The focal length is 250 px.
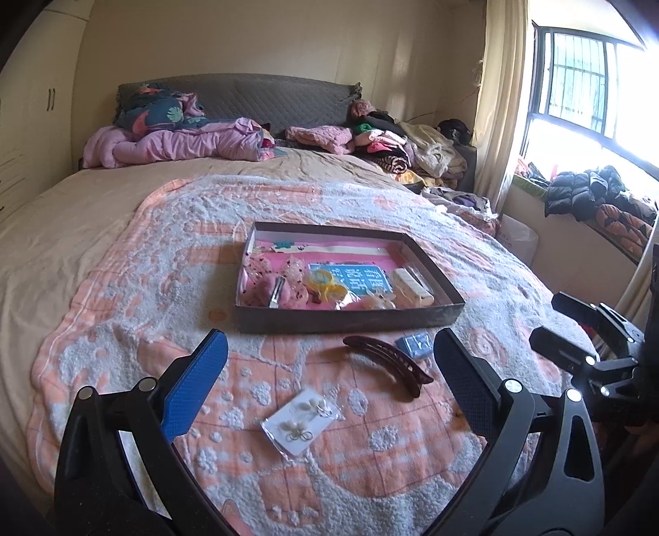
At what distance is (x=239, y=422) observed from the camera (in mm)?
177

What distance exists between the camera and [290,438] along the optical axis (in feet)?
0.55

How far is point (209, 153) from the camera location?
114.0 centimetres

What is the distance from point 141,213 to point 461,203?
162.2cm

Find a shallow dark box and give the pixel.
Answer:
(350, 319)

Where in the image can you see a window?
(593, 103)

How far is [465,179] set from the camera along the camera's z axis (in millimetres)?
1737

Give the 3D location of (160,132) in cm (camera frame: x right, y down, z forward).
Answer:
(-90.2, -69.5, 100.7)

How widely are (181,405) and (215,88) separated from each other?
223.9cm

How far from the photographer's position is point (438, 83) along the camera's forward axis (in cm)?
206.0

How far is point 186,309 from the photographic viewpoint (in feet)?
0.91

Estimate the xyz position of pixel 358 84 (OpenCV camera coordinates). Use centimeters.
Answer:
(26.2, -156.9, 183.7)

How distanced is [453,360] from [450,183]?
2.01m

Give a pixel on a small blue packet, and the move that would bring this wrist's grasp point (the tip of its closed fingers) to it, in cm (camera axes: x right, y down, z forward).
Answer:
(414, 346), offset (9.5, 5.8, 13.0)

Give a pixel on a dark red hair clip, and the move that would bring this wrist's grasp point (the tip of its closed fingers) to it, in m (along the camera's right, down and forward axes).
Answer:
[385, 363], offset (0.062, 0.076, 0.129)

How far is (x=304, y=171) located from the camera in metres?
1.04

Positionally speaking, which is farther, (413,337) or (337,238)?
(337,238)

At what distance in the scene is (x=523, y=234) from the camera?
1361 millimetres

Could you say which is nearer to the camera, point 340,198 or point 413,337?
point 413,337

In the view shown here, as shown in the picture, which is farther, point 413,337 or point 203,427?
point 413,337

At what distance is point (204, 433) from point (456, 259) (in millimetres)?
551
